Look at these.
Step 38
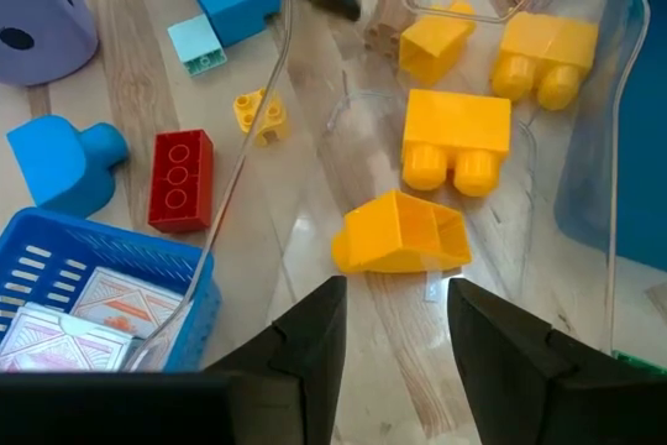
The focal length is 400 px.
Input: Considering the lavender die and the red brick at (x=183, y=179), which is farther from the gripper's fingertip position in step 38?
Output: The lavender die.
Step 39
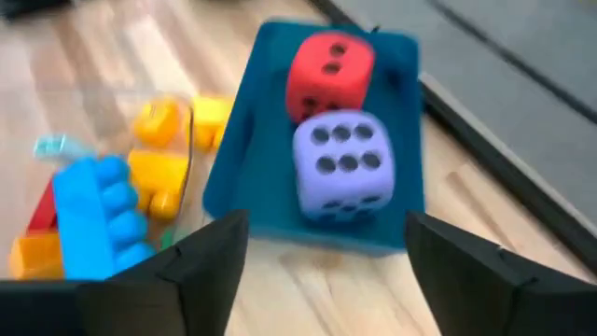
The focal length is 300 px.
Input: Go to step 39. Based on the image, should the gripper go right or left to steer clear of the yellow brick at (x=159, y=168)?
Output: Right.
